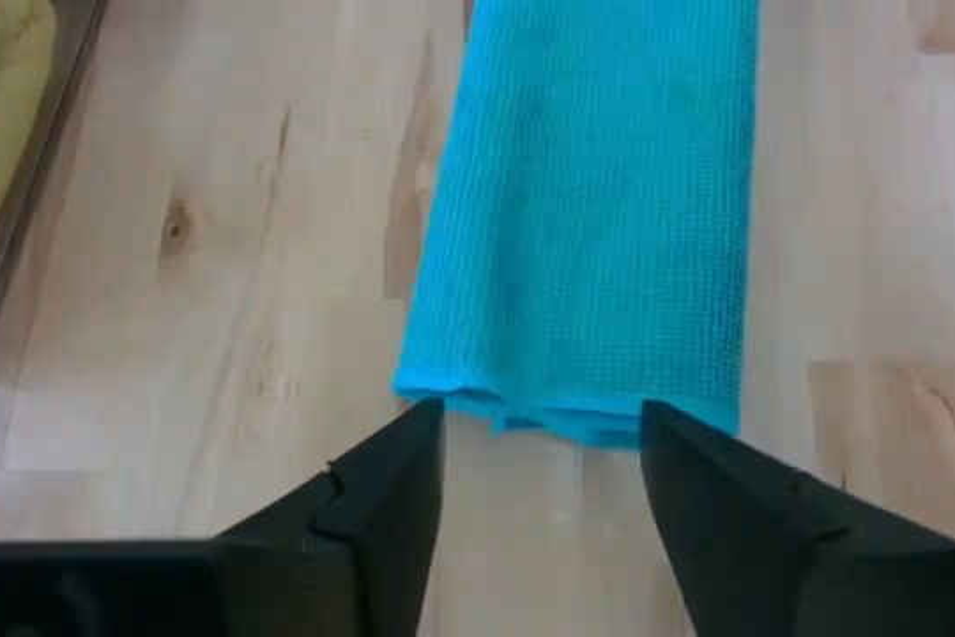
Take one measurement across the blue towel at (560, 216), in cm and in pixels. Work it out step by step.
Real size ≈ 7.4 cm
Opposite edges: (432, 210), (746, 227)
Size in pixels = √((746 − 432)² + (227 − 210)²) = 314 px
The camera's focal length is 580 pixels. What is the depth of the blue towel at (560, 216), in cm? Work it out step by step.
Distance from the camera = focal length × real size / size in pixels = 580 × 7.4 / 314 = 13.7 cm
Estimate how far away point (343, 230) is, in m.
0.157
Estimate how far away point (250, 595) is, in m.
0.038
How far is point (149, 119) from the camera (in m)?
0.170
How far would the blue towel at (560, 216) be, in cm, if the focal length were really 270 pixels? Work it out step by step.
Distance from the camera = focal length × real size / size in pixels = 270 × 7.4 / 314 = 6.4 cm
